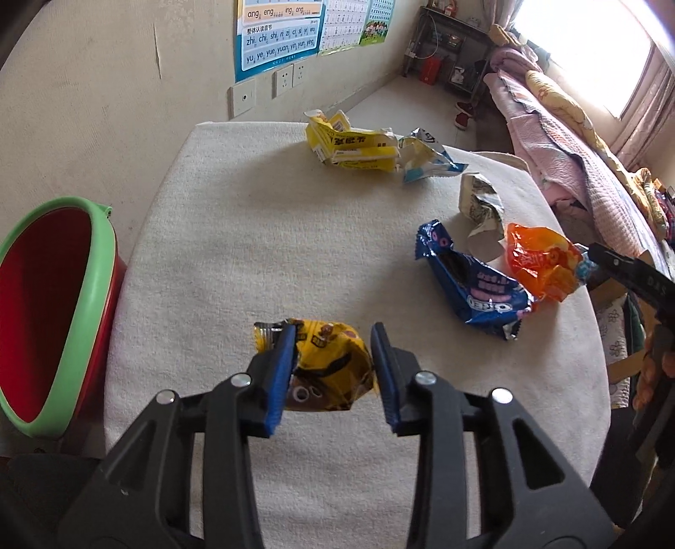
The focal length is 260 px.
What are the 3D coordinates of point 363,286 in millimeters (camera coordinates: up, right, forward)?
(-16, 20, 191)

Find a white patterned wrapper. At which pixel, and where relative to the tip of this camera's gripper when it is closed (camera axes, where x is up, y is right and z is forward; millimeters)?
(479, 202), offset (93, 134, 80)

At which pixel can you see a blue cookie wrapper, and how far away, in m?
(473, 283), 0.193 m

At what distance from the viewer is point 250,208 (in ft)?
0.689

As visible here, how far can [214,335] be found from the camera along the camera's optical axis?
0.506ft

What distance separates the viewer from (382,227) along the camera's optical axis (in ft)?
0.732

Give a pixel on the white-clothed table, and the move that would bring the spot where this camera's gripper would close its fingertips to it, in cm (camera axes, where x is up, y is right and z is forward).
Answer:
(253, 232), offset (6.1, -6.6, 6.8)

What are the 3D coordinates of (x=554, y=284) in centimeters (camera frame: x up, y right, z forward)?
(-2.0, 22.2, 19.3)

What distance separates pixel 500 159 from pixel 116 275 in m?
0.550

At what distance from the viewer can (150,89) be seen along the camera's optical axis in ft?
0.926

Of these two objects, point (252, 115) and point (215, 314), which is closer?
point (215, 314)

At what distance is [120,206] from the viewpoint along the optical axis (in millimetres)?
357

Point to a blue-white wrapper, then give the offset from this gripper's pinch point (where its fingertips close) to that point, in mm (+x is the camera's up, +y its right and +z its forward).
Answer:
(426, 162), offset (142, 95, 114)

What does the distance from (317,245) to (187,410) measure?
0.157 meters

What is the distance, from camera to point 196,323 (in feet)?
0.511

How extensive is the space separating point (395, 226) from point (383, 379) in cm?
16.5

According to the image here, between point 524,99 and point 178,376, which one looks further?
point 524,99

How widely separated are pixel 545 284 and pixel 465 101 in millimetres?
2346

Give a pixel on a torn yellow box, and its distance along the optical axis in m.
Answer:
(355,145), 0.229 m

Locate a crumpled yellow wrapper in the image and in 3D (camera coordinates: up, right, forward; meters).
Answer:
[333,380], at (-0.046, -0.001, 0.097)

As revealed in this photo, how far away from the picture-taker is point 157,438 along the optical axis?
4.4cm

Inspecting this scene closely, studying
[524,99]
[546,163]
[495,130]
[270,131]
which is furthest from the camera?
[495,130]

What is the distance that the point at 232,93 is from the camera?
1.565 ft
